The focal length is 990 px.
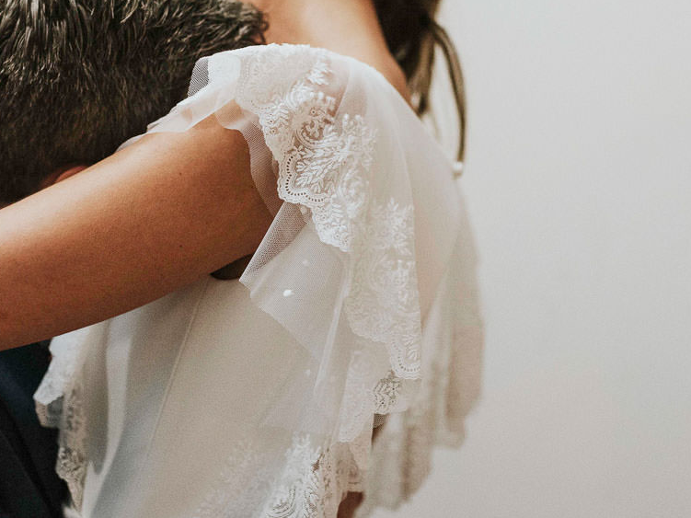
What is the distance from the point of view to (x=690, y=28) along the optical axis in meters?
1.41

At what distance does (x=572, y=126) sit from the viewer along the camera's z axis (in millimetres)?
1509

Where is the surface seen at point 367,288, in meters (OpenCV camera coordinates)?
(0.02, 0.03, 0.86)

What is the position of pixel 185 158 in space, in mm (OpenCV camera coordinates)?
(-128, -81, 787)

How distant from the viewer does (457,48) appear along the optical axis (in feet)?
5.32

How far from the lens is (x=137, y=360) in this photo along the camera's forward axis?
94cm

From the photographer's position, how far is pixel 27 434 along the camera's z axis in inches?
36.1

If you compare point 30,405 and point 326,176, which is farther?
point 30,405

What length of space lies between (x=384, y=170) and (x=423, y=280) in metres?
0.18

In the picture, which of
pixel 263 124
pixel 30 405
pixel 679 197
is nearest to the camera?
pixel 263 124

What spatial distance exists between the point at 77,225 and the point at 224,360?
7.8 inches

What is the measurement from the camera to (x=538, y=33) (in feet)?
5.03

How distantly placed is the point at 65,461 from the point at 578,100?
94 cm

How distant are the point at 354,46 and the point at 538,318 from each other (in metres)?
0.59

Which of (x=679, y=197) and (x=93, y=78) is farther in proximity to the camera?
(x=679, y=197)

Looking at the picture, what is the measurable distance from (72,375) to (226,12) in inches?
14.7

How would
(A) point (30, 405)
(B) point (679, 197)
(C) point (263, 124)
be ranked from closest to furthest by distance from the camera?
(C) point (263, 124) → (A) point (30, 405) → (B) point (679, 197)

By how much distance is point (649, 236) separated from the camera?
1.45m

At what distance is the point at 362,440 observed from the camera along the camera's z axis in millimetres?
890

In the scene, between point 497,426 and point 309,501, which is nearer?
point 309,501

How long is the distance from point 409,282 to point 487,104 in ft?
2.59

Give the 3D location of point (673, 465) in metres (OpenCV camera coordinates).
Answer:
(0.48, 0.30, 1.45)

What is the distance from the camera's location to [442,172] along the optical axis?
39.3 inches
